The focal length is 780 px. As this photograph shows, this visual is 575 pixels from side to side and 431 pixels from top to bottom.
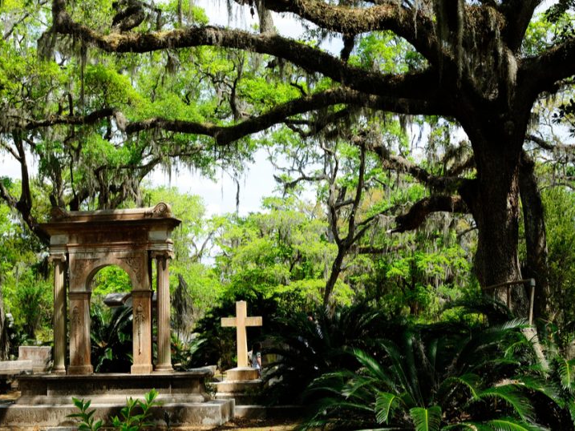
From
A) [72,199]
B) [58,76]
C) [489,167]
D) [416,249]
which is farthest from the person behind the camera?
[416,249]

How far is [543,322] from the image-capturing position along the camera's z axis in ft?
35.5

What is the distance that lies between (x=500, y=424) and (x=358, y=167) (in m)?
21.5

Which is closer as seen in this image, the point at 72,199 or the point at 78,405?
the point at 78,405

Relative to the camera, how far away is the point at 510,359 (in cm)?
934

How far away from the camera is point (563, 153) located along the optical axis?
898 inches

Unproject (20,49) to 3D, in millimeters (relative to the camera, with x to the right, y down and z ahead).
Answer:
(-7768, -4841, 22692)

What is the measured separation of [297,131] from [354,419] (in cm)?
1142

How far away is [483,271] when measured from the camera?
40.4ft

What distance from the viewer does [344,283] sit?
35.1 meters

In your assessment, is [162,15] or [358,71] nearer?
[358,71]

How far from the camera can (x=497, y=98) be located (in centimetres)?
1237

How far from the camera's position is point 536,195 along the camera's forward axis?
585 inches

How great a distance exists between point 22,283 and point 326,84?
21256 millimetres

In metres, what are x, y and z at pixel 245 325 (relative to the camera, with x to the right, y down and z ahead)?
(-0.97, 2.56, 18.08)

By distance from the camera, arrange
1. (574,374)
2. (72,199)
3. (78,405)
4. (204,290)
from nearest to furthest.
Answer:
(78,405) < (574,374) < (72,199) < (204,290)

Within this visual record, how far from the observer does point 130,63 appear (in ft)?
70.4

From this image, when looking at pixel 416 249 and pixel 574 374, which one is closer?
pixel 574 374

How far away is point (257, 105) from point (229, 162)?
2.93 metres

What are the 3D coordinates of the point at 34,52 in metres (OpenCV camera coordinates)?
(-7.15, -4.61, 22.02)

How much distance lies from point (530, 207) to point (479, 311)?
14.7 feet

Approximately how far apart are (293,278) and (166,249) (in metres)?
19.4

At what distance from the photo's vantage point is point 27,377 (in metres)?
13.9
